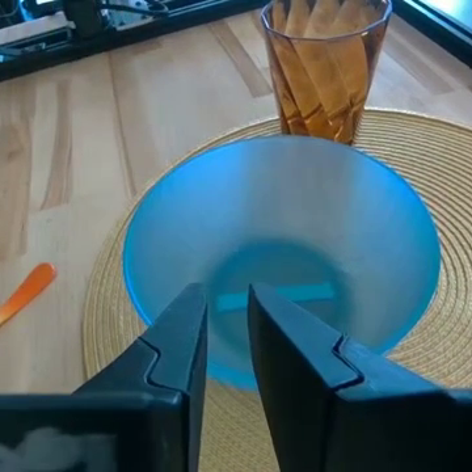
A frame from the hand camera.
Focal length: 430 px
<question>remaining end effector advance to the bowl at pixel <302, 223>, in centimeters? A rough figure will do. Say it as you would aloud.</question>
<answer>twenty centimetres</answer>
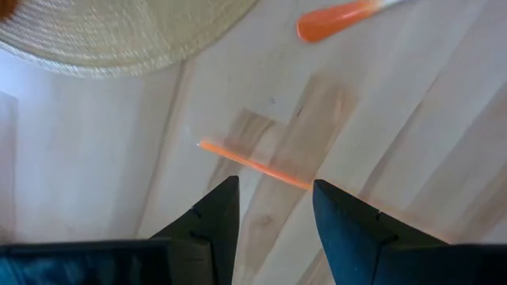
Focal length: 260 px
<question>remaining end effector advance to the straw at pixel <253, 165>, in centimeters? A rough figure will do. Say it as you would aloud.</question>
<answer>twelve centimetres</answer>
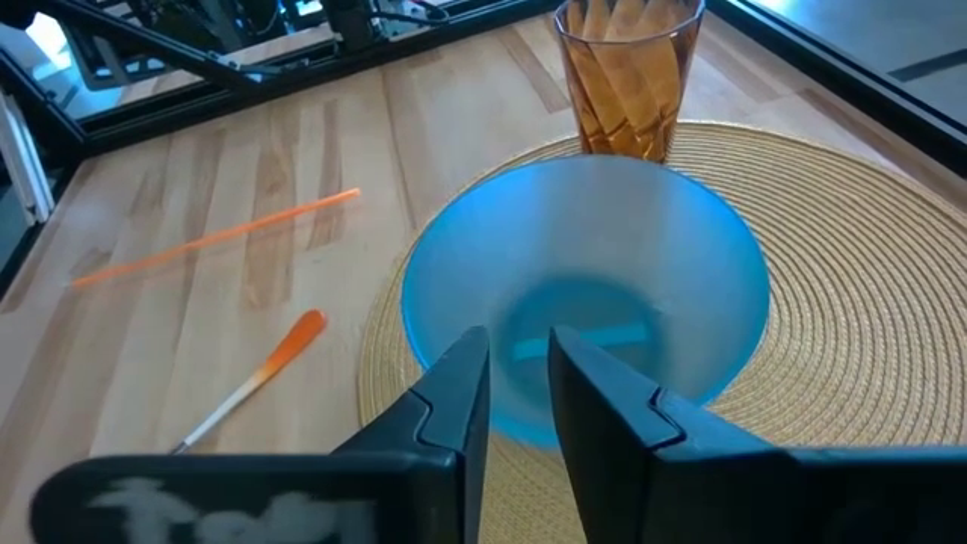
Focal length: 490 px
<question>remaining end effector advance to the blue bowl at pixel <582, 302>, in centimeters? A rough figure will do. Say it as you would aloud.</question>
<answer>eighteen centimetres</answer>
